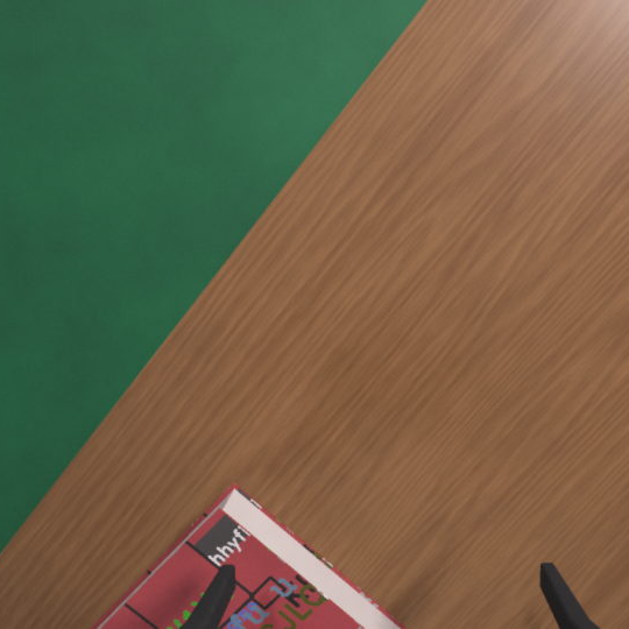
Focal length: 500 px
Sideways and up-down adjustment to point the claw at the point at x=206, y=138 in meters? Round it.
left 0.07 m and up 0.15 m

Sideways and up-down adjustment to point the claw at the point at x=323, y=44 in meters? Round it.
left 0.02 m and up 0.19 m

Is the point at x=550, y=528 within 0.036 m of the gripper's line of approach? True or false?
false

